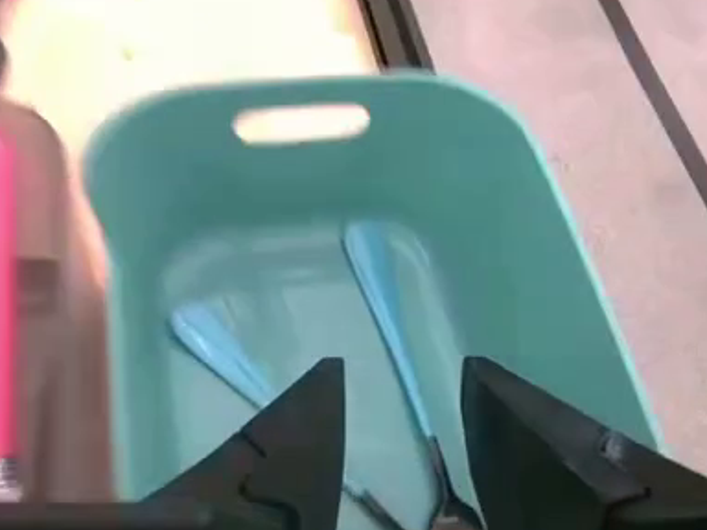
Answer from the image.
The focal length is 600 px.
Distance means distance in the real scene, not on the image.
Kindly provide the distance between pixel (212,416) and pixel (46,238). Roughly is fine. 82 mm
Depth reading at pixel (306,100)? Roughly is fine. 197 mm
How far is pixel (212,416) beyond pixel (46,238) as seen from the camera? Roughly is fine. 32 mm
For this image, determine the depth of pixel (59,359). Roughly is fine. 213 mm
